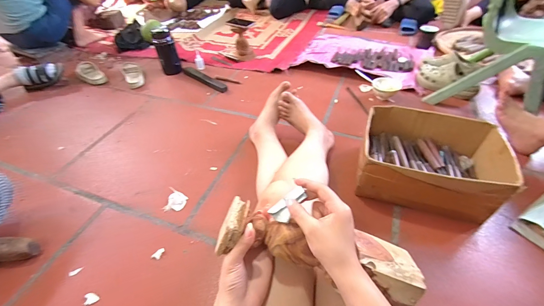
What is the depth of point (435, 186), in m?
0.634
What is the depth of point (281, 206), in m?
0.379
